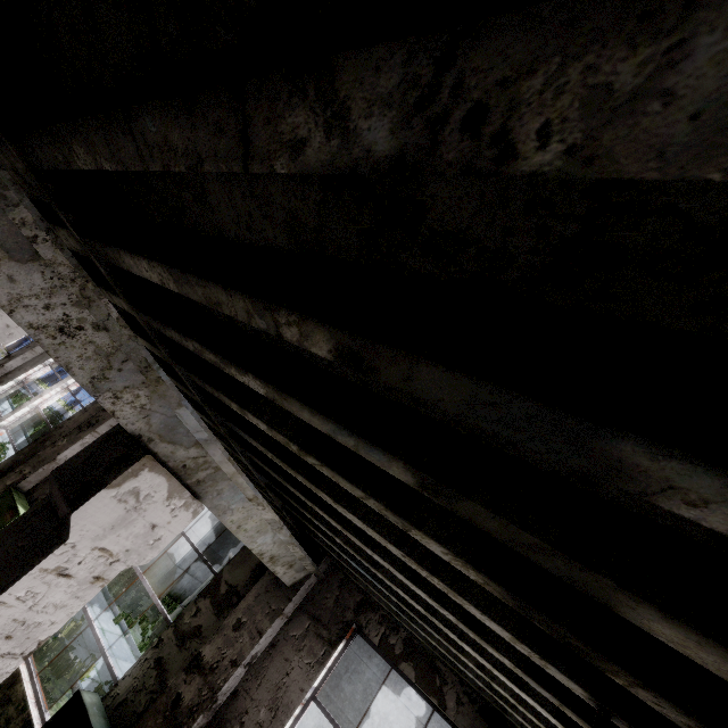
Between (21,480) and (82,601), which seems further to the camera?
(21,480)

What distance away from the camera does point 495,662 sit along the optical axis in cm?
237

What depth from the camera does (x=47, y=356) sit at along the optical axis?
1124 cm

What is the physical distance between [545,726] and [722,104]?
358cm

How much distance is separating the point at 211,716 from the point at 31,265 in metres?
4.98

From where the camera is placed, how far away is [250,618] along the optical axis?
4.54 metres

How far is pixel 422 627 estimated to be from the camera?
3.45 metres

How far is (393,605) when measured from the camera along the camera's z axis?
3.63 m

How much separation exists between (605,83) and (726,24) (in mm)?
81

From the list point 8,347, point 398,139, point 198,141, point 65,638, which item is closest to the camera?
point 398,139

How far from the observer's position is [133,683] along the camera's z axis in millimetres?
4496

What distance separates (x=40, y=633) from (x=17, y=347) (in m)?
46.3

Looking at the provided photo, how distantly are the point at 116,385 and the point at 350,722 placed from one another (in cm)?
1406

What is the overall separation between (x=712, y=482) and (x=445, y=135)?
620 millimetres

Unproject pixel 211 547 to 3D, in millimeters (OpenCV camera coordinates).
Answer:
(-7277, 8737, 17312)

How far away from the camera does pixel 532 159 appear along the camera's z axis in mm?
421

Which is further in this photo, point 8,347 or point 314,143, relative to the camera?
point 8,347

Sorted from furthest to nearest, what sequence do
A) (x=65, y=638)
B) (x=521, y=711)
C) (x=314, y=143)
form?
(x=65, y=638) → (x=521, y=711) → (x=314, y=143)

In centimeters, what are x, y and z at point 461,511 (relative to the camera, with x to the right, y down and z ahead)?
(31, 47, 116)

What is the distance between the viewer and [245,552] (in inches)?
214

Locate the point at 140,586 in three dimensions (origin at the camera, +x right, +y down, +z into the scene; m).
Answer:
(-8.97, 8.92, 14.60)

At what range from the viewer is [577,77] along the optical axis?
0.35m

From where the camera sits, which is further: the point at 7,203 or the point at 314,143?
the point at 7,203
